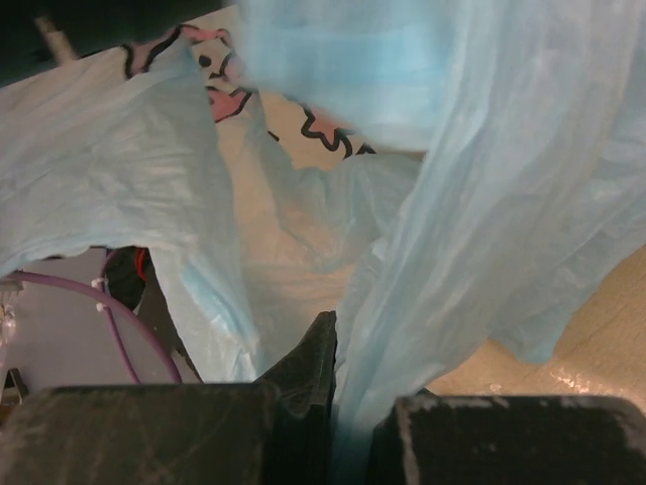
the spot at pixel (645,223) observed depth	16.3 cm
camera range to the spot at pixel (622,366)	17.6 cm
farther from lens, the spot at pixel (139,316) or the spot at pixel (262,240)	The spot at pixel (139,316)
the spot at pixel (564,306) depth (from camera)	18.2 cm
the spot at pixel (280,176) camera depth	21.4 cm
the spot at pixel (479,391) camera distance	21.7 cm
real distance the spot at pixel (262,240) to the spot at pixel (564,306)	13.7 cm
